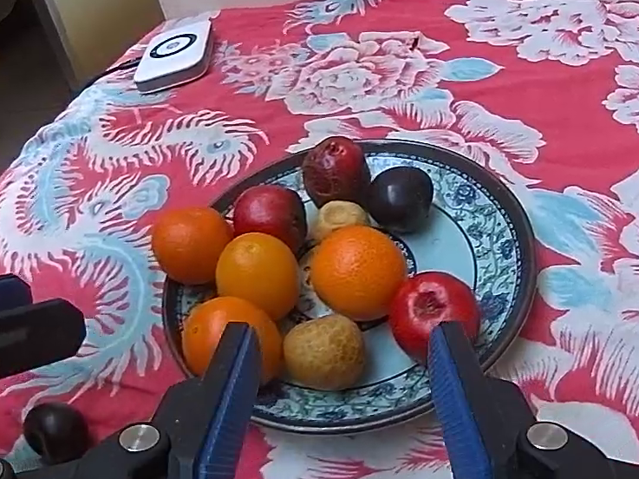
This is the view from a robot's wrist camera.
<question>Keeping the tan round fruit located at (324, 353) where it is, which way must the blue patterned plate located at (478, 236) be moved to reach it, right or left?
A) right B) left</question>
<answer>B</answer>
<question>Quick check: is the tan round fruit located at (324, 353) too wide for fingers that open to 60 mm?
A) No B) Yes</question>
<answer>A</answer>
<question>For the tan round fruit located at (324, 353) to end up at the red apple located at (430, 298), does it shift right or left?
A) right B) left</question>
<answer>A</answer>
